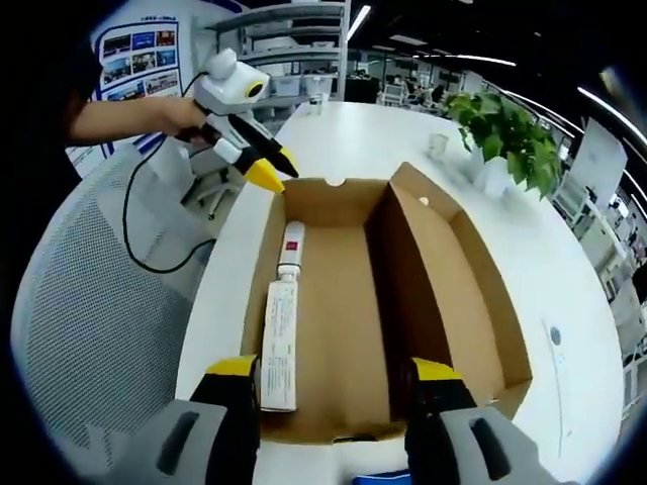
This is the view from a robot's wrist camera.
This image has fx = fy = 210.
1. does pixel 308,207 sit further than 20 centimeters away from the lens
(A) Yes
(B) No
(A)
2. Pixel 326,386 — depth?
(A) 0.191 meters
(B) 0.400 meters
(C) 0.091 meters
(A)
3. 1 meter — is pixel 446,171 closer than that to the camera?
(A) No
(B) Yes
(B)
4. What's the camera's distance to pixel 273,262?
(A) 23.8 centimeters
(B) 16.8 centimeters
(A)
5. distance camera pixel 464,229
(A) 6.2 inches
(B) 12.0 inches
(B)
